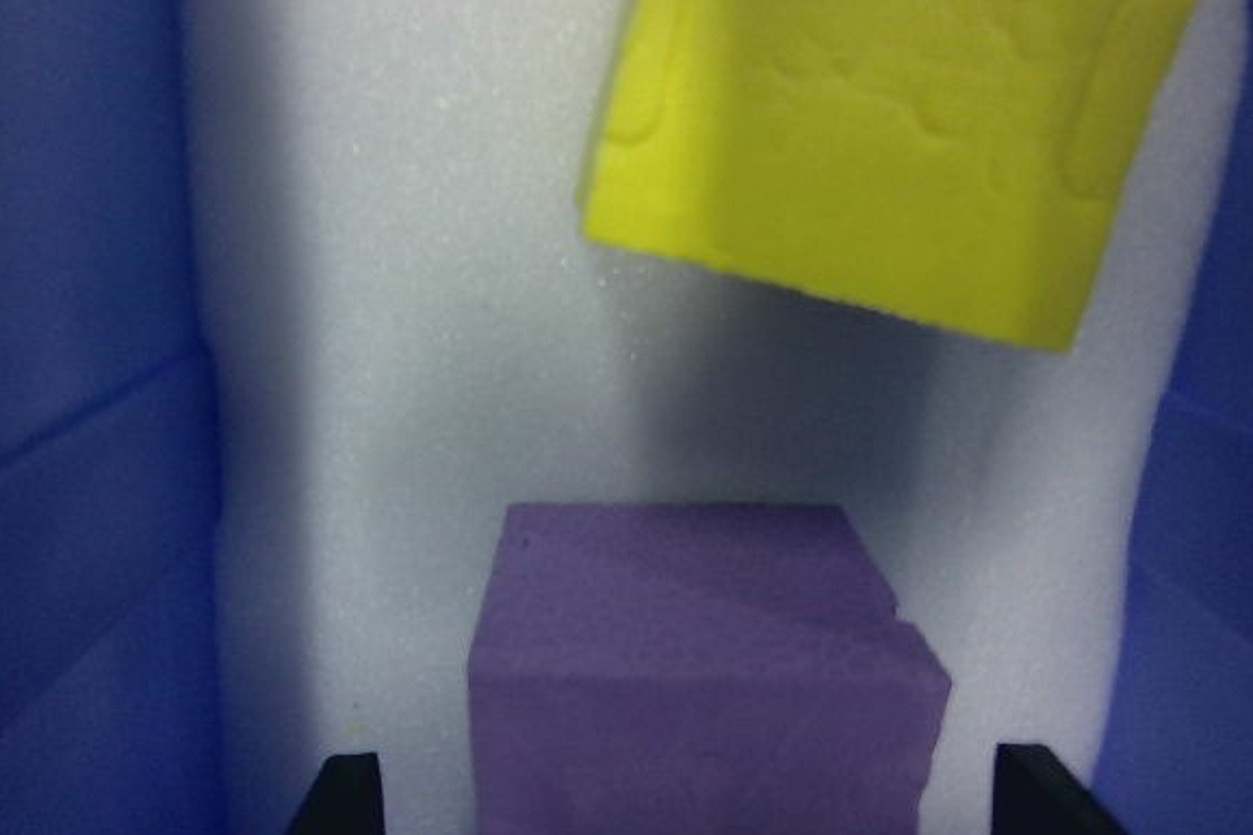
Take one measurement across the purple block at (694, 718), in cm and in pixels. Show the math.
True size ≈ 6.2 cm
Endpoints: (471, 718), (941, 718)
Size in the image = 941 - 471 = 470 px
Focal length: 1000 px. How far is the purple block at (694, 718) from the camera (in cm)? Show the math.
Depth = focal length · true size / size in the image = 1000 · 6.2 / 470 = 13.2 cm
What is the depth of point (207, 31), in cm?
16.3
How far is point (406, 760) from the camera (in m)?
0.201
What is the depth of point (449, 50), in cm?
16.5
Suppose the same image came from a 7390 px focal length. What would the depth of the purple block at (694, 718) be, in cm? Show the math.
Depth = focal length · true size / size in the image = 7390 · 6.2 / 470 = 97.5 cm
